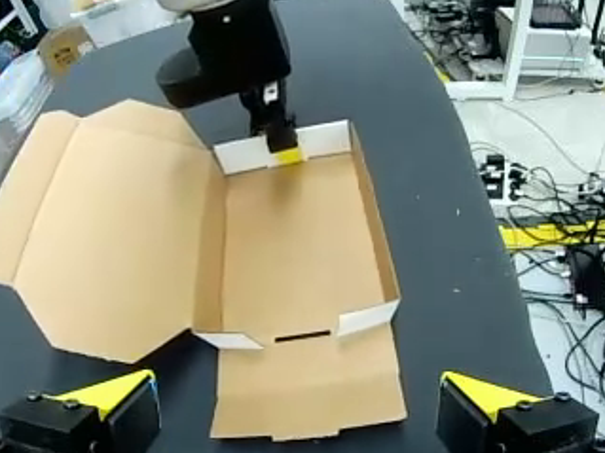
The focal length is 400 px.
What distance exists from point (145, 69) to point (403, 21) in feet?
1.431

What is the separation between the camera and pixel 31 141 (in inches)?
11.25

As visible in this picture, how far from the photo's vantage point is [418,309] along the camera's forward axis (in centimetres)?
30.1

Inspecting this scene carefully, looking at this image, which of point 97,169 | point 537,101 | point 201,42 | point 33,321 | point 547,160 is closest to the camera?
point 201,42

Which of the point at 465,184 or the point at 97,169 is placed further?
the point at 465,184

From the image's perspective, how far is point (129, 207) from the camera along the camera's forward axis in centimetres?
30.4

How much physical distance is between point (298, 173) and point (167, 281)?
17.6cm

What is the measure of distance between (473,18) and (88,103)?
1.954 m

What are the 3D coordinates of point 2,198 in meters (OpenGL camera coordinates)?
(-0.232, 0.024, -0.247)

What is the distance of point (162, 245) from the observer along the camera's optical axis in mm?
302

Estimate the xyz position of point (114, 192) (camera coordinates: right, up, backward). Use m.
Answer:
(-0.155, 0.029, -0.305)

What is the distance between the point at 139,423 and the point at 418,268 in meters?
0.267

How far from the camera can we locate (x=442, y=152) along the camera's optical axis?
0.392 metres

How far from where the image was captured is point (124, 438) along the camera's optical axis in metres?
0.084

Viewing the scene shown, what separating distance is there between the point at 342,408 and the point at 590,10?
2.925 m

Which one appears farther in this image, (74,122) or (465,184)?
(465,184)

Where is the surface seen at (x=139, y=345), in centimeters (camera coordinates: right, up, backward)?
(-11.1, -8.1, -24.9)

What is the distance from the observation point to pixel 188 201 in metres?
0.340

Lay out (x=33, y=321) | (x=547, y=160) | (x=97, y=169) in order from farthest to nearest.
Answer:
(x=547, y=160) > (x=33, y=321) > (x=97, y=169)

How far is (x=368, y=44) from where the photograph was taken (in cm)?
53.7

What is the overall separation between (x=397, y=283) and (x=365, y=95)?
0.858ft

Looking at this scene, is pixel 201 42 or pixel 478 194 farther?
pixel 478 194

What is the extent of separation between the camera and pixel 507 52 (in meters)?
1.515
